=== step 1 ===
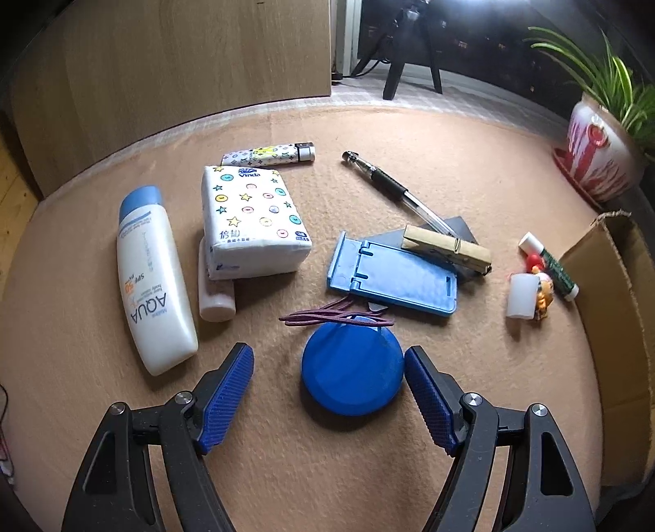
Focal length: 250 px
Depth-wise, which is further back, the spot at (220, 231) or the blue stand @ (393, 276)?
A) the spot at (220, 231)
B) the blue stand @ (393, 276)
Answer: B
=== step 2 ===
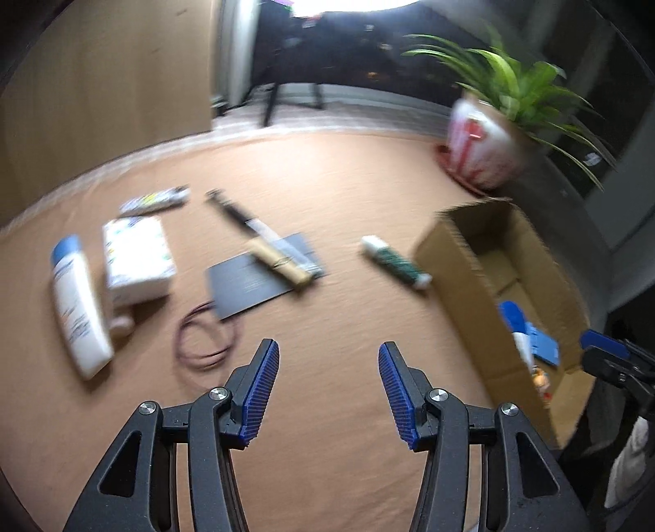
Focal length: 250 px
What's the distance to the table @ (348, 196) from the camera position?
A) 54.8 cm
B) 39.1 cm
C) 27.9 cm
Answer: C
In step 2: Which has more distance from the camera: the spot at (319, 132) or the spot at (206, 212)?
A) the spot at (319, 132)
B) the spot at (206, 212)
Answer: A
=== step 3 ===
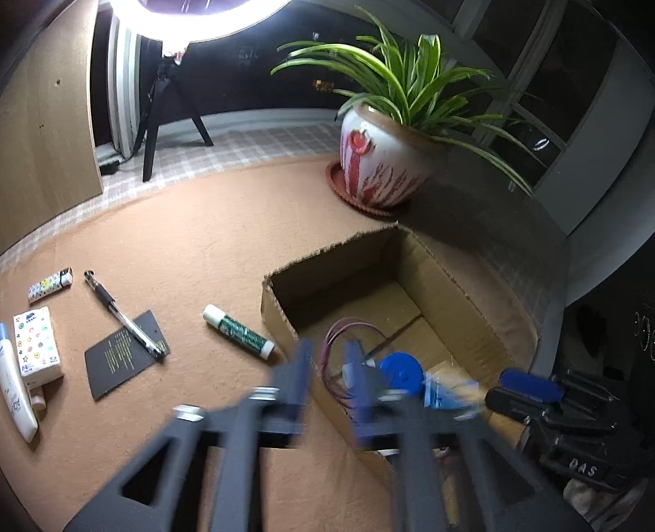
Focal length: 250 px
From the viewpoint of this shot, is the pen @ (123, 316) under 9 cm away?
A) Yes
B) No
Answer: B
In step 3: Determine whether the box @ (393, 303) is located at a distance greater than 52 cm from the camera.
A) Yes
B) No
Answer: B
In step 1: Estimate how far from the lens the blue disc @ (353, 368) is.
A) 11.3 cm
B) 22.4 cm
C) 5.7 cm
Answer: A
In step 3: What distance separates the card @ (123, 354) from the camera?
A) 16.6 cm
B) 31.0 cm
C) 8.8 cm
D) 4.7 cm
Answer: A
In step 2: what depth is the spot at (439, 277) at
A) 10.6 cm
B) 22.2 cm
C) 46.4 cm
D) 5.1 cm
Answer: B
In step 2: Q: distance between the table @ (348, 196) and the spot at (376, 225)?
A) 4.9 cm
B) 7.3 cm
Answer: A
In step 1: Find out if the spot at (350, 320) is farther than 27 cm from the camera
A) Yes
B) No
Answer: B
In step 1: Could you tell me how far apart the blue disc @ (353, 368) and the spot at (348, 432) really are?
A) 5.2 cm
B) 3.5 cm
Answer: B
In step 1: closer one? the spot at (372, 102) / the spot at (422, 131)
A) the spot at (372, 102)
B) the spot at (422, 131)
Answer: B
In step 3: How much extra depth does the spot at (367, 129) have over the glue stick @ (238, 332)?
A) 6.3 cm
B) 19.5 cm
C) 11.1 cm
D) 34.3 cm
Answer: A
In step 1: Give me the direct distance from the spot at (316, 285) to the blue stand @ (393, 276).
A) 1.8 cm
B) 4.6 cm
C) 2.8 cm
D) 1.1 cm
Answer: B
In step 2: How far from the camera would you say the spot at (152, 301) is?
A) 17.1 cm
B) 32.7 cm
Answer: A
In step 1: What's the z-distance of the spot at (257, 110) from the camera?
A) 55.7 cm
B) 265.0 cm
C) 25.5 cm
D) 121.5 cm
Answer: C
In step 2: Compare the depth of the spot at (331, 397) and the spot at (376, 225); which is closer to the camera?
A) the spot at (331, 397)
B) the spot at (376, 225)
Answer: A
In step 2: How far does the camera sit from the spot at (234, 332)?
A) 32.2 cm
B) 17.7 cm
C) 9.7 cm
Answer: B
